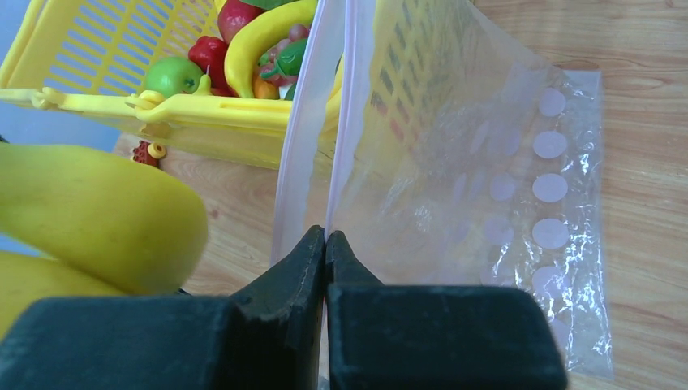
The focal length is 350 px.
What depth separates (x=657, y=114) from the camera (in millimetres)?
297

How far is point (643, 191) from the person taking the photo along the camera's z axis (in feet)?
0.937

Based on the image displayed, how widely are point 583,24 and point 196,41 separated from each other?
476 mm

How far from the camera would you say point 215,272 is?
0.472 m

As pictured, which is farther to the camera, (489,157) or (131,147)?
(131,147)

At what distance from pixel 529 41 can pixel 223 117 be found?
341mm

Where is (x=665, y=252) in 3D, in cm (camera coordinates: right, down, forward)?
(25.4, 4.6, 26.9)

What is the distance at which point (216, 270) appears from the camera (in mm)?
472

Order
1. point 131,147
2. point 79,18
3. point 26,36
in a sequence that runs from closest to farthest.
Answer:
point 26,36 → point 79,18 → point 131,147

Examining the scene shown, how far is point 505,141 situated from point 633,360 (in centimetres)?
19.7

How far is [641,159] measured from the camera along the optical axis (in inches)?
11.52

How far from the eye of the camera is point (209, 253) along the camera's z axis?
0.487m

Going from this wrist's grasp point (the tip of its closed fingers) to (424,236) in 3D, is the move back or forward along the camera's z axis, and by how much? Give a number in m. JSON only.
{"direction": "forward", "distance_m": 0.146}

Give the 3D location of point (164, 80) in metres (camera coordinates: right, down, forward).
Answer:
(-0.226, -0.144, 0.444)

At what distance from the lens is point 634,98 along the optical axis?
0.308m

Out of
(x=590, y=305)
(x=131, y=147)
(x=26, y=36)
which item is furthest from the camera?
(x=131, y=147)

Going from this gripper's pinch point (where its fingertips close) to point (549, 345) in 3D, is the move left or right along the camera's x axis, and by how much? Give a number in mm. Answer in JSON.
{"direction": "right", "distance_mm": 25}

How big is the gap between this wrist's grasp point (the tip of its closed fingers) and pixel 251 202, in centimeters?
34.8

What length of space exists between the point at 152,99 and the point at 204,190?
1.095 ft

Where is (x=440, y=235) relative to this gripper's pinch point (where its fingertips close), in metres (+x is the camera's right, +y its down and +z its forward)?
(0.093, 0.019, 0.154)

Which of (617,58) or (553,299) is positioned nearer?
(553,299)

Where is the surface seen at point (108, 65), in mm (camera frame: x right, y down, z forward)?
(-295, -162, 438)

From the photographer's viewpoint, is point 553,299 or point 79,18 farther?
point 79,18

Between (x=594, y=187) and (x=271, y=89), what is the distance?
33.5cm

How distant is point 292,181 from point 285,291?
6.6cm

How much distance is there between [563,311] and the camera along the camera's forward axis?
28.2 centimetres

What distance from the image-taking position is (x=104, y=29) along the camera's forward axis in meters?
0.427
